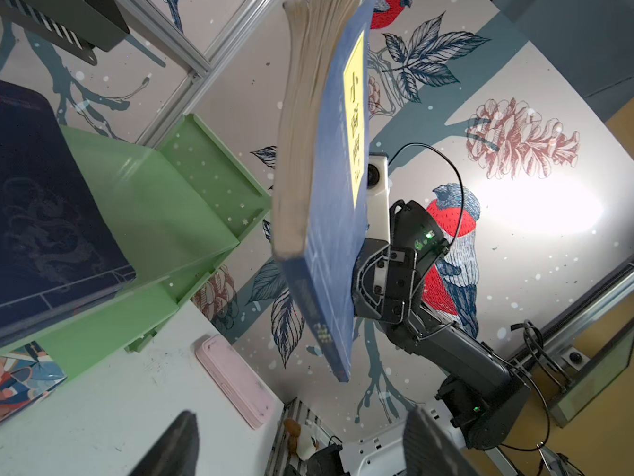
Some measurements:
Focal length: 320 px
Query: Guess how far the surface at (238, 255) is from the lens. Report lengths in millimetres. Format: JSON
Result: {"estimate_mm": 832}
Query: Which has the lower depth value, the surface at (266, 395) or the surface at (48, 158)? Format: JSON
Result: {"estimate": "surface at (48, 158)"}
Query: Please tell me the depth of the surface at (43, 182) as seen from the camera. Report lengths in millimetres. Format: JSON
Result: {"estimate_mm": 179}
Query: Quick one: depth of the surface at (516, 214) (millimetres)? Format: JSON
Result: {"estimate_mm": 752}
